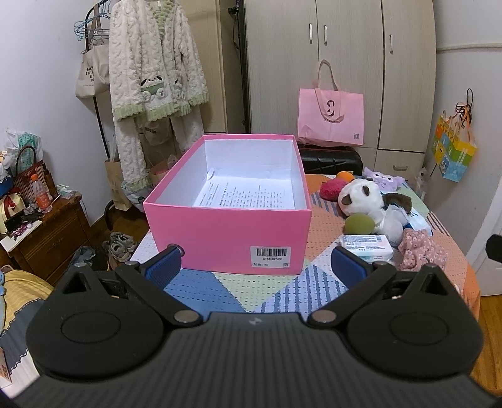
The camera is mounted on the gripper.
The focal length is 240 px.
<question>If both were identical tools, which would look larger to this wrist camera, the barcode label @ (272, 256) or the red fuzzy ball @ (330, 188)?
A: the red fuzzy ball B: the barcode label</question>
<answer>B: the barcode label</answer>
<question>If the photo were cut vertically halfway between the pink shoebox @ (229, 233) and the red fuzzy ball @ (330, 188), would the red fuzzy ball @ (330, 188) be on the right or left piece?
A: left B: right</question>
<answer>B: right</answer>
